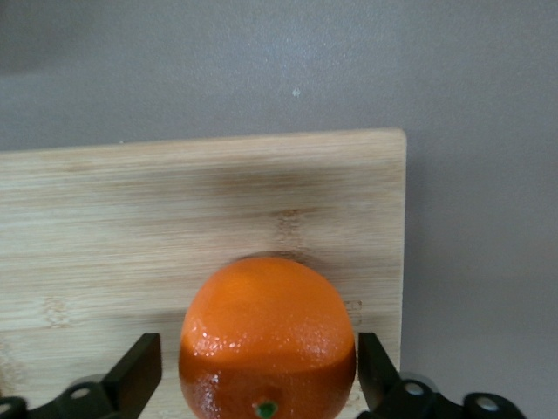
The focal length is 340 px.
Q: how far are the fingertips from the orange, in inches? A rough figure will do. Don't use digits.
Two inches
